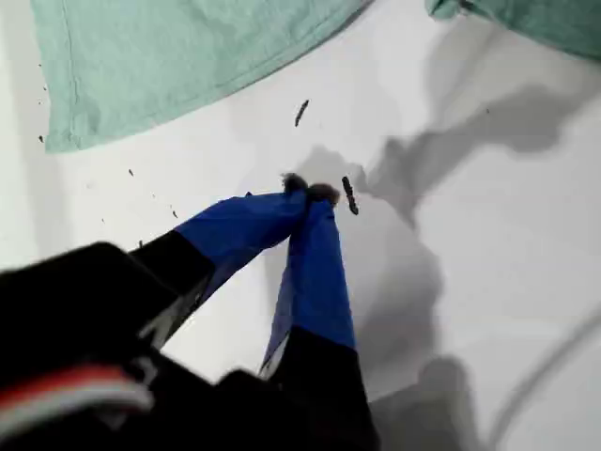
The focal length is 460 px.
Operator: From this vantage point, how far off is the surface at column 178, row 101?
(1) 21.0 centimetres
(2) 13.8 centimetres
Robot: 1
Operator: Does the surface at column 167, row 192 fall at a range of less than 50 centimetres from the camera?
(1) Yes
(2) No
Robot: 1
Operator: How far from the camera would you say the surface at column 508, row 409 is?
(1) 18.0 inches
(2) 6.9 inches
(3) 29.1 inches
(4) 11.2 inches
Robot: 2
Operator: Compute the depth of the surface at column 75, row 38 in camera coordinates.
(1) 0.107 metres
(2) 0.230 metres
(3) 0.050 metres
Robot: 2
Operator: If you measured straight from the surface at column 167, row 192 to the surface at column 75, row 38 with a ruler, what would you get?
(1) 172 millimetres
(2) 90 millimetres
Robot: 2
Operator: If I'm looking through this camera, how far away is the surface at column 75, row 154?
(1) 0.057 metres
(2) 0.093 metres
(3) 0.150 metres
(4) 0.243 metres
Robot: 4
